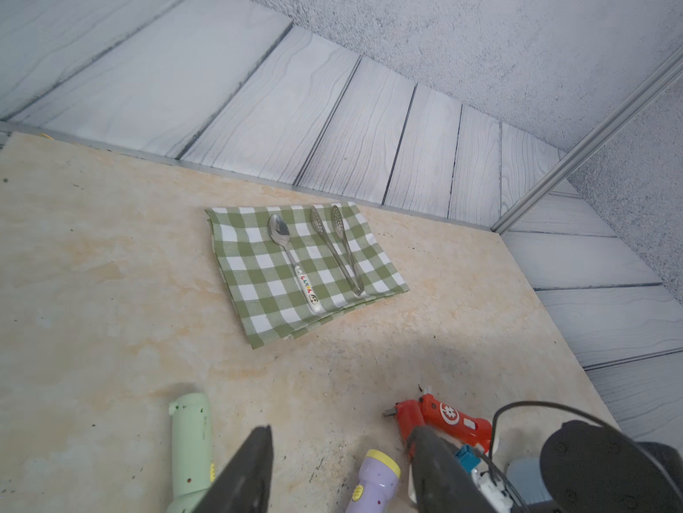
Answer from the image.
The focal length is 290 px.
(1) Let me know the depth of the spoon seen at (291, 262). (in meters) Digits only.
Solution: 0.468
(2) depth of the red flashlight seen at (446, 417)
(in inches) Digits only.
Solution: 15.8
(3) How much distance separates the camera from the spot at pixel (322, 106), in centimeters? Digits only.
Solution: 52.1
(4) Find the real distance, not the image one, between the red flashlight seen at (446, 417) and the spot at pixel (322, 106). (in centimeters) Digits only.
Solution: 51.1
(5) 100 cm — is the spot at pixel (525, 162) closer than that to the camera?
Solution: yes
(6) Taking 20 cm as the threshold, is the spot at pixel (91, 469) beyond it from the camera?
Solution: yes
